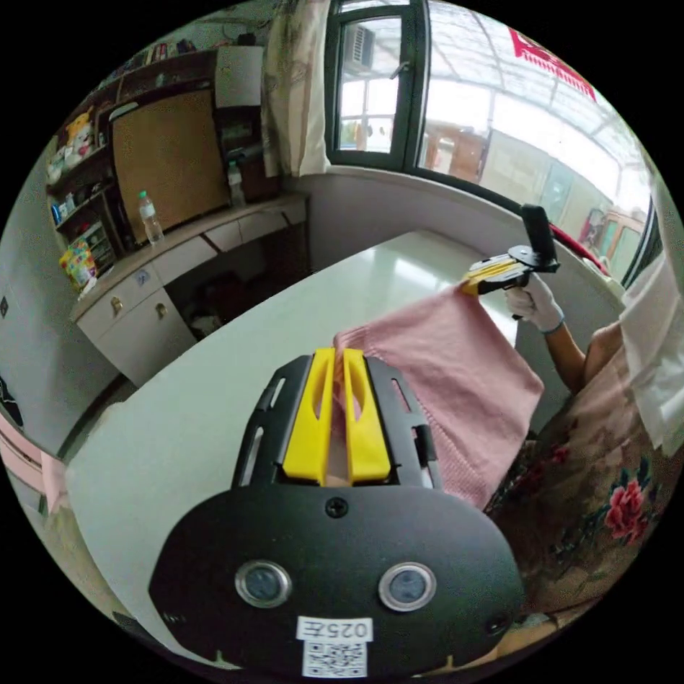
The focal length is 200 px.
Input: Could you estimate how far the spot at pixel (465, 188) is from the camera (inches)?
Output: 26 inches
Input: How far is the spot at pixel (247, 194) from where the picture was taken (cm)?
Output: 79 centimetres
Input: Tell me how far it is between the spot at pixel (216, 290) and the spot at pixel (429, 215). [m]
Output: 1.27 metres
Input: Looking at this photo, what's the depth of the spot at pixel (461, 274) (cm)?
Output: 47 centimetres
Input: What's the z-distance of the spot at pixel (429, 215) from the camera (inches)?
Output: 25 inches
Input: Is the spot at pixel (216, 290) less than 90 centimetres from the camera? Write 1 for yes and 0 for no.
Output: 0
